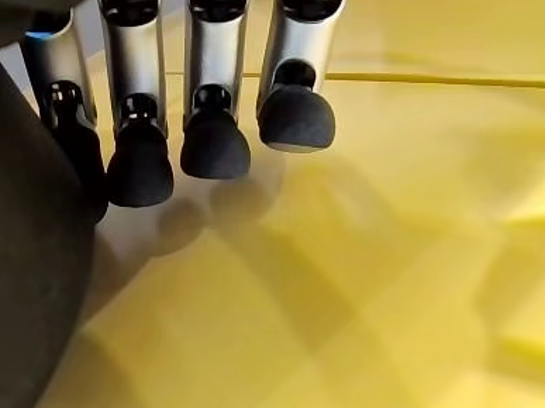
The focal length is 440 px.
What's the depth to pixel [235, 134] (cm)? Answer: 11.6 centimetres
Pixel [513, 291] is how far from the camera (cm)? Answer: 11.2 centimetres
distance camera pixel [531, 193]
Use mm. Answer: 132 millimetres
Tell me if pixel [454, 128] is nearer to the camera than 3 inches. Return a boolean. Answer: false
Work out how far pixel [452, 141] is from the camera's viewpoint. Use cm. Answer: 15.7 centimetres
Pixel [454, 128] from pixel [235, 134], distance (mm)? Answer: 82 millimetres
